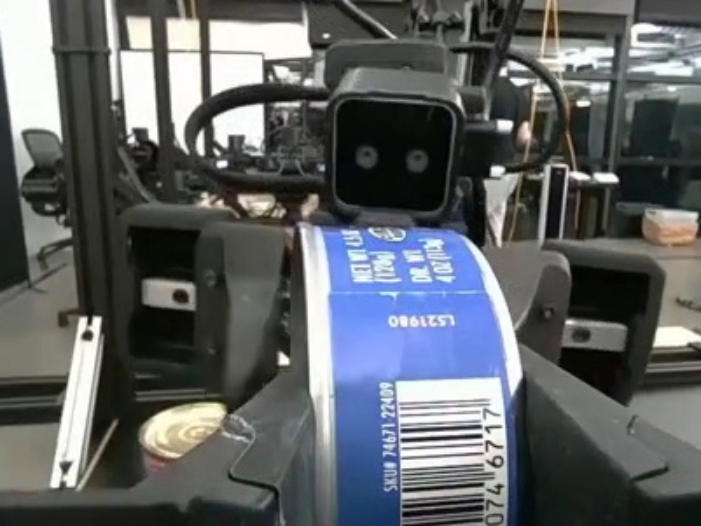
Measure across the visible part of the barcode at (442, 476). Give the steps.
Actual size ≈ 1.6 cm
Opposite edges: (401, 477), (506, 476)
Apparent size = √((506 − 401)² + (477 − 476)²) = 105 px
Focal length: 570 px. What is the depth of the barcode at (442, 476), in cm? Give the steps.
Distance from the camera = focal length × actual size ÷ apparent size = 570 × 1.6 ÷ 105 = 8.7 cm
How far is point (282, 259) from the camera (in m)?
0.174
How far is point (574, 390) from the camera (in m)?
0.083
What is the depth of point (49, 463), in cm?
48.3
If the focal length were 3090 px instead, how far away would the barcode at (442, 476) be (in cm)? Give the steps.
Distance from the camera = focal length × actual size ÷ apparent size = 3090 × 1.6 ÷ 105 = 47.1 cm
